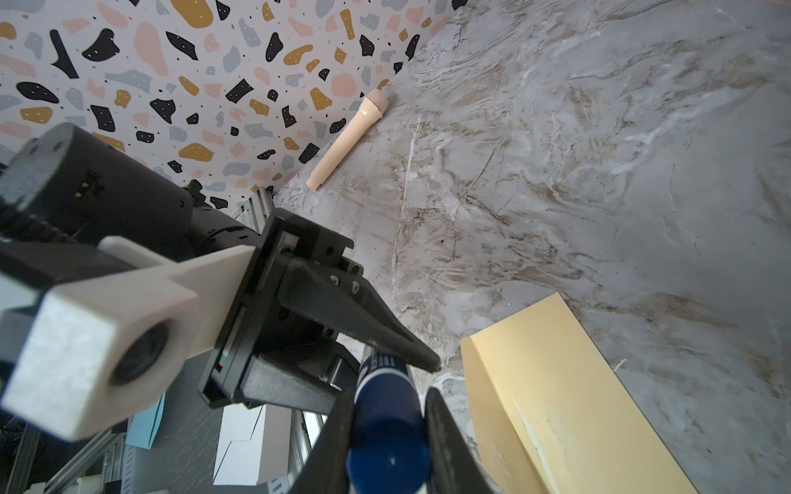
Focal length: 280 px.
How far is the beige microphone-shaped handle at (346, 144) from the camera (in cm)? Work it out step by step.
Physical size ≈ 20.4 cm
Edge pixels: (315, 189), (374, 104)
Size in the image = √((374 - 315)² + (189 - 104)²) = 103 px
Distance = focal length · physical size / size in the image = 280 · 20.4 / 103 = 55.5 cm
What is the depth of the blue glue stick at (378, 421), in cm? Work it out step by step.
Physical size ≈ 2.0 cm
Edge pixels: (353, 421), (423, 421)
Size in the image = 423 - 353 = 70 px
Distance = focal length · physical size / size in the image = 280 · 2.0 / 70 = 8.0 cm
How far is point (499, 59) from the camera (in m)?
0.491
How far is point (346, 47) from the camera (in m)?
0.613
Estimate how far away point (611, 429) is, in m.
0.253
